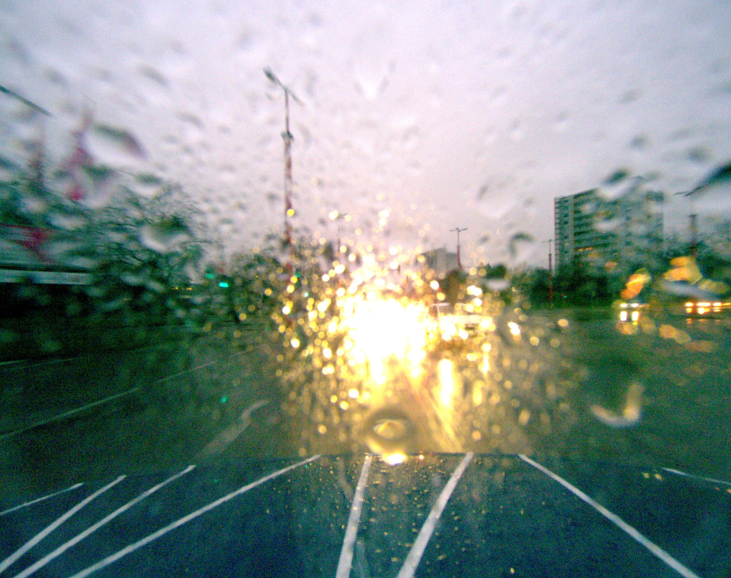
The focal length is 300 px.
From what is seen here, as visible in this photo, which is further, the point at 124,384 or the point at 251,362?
the point at 251,362

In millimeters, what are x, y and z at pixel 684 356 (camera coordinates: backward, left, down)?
(-7918, -8811, 1843)

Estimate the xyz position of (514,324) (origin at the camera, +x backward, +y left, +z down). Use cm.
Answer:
(-1873, -961, 230)

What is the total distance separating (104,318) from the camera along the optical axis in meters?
31.5

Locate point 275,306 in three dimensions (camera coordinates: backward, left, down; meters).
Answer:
(-42.00, 12.58, 2.54)

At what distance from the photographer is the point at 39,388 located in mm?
6245

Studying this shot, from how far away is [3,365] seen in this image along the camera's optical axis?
8.98 meters

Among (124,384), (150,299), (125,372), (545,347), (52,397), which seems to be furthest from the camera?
(150,299)

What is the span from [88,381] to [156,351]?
4.61 metres

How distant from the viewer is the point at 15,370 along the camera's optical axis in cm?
810

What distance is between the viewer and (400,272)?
37.1 m

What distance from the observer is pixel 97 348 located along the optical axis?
1136 cm

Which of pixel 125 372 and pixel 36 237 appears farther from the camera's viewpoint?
pixel 36 237

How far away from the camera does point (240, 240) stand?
1272cm

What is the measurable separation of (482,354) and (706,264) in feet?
316

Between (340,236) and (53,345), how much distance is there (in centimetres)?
2845

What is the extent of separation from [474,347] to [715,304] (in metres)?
59.1

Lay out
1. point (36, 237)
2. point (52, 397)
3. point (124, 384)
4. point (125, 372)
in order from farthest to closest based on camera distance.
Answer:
point (36, 237)
point (125, 372)
point (124, 384)
point (52, 397)

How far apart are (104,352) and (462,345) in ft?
42.2

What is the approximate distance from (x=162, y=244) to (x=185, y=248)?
5601mm

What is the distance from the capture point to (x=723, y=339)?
10.5m

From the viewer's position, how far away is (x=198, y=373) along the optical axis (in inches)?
288

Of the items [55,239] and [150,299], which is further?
[150,299]
